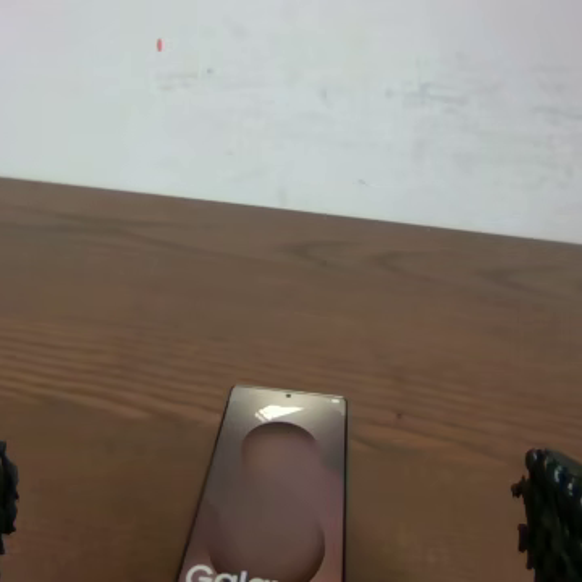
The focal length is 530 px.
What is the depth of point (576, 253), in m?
0.582
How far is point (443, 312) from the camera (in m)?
0.454
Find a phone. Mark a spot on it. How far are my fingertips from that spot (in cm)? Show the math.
Where the fingertips would meet: at (273, 478), depth ≈ 9.5 cm
Phone: at (269, 524), depth ≈ 26.9 cm
Forward = object depth − fingertip depth = 26.9 − 9.5 = 17.4 cm
Right of the fingertips ≈ -0.4 cm
Down from the fingertips ≈ 8.6 cm
Straight-line distance = √(forward² + right² + down²) = √(17.4² + (-0.4)² + 8.6²) = 19.4 cm
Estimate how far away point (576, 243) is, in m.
0.599
